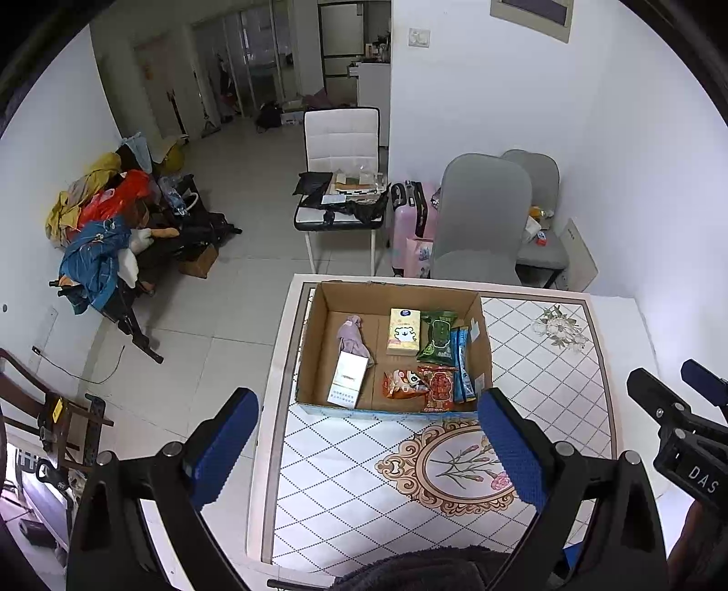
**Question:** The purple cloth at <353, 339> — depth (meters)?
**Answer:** Approx. 0.55m

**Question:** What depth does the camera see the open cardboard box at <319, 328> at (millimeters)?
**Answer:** Approx. 576mm

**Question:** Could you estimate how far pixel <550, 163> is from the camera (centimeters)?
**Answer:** Approx. 107cm

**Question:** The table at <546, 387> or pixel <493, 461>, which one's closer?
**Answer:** Pixel <493, 461>

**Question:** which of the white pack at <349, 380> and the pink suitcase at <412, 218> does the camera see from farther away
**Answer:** The pink suitcase

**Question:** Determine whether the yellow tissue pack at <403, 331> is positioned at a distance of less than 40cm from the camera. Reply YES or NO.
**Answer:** NO

